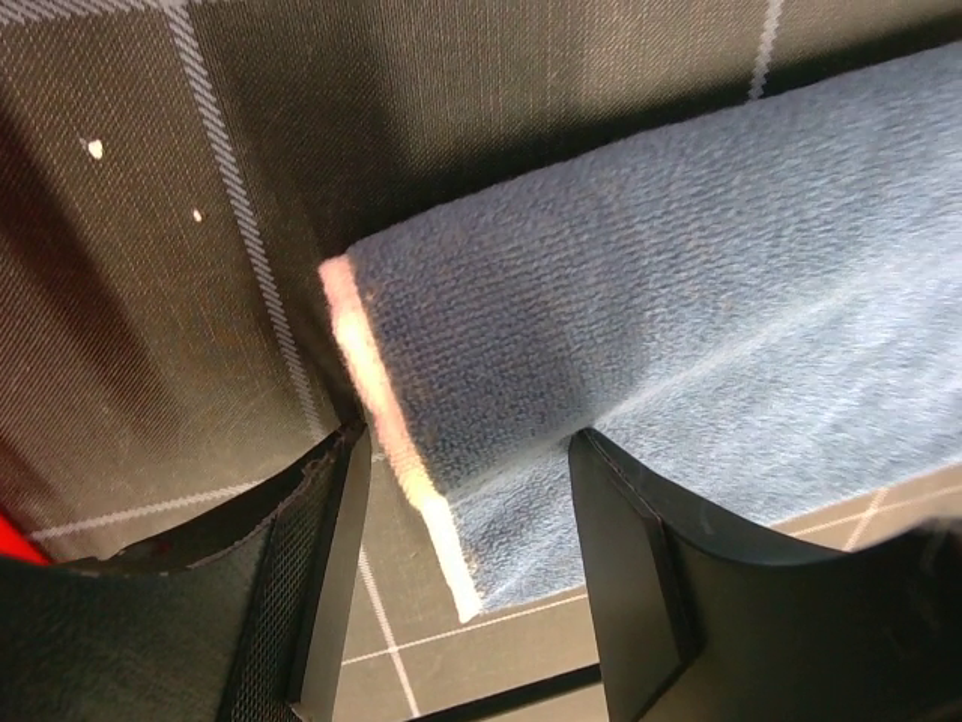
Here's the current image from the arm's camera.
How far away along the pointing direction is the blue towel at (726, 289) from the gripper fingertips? 0.8 centimeters
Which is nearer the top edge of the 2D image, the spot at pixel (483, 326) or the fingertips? the spot at pixel (483, 326)
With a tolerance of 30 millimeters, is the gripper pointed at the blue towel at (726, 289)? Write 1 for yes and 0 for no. 0
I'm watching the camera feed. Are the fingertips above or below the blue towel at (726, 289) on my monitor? below
